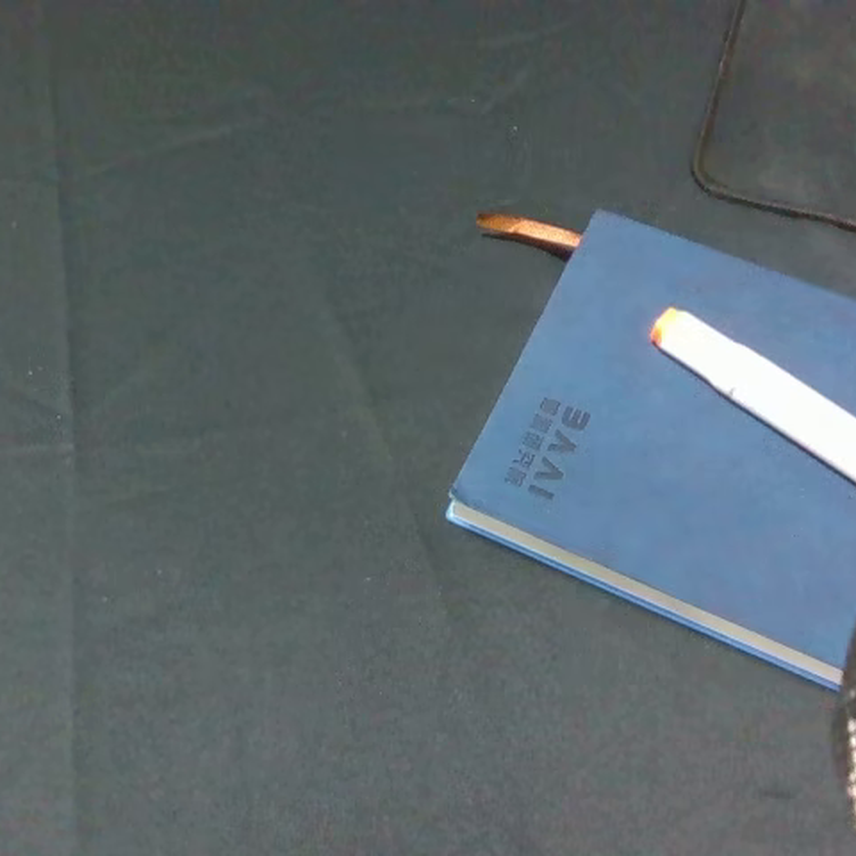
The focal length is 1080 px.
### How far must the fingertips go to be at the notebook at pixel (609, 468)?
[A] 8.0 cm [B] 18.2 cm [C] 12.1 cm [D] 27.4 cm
D

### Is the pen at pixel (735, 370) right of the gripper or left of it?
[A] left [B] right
B

